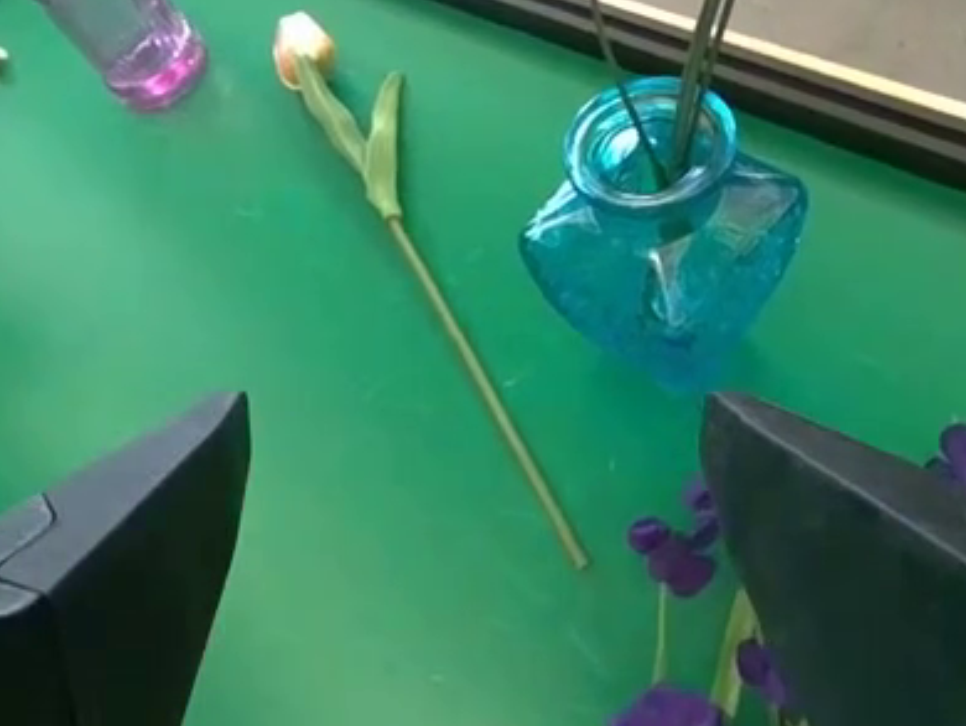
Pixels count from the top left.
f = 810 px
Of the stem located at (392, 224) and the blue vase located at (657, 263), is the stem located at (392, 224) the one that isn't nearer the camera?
Yes.

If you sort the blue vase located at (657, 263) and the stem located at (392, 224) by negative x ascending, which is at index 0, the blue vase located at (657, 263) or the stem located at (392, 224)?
The blue vase.

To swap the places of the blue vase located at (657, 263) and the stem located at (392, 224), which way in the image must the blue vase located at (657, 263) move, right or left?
Left.

